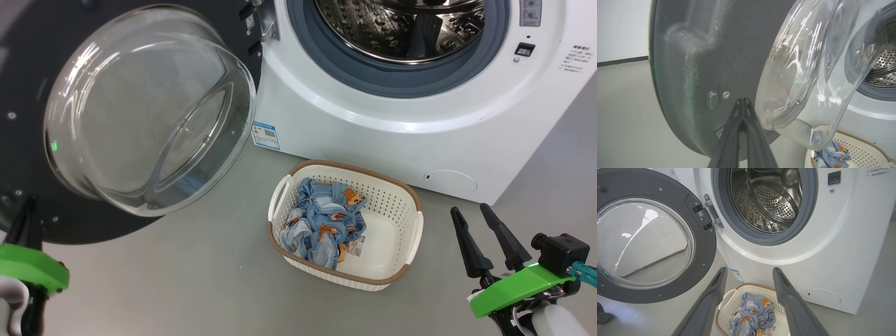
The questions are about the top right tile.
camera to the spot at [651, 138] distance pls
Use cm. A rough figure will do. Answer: 56 cm
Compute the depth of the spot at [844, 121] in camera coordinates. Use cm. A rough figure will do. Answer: 49 cm
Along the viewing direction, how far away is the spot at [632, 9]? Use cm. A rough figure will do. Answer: 91 cm
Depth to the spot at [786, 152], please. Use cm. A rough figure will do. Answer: 51 cm
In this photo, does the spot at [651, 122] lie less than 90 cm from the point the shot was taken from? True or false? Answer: true
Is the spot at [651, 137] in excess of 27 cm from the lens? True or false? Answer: true
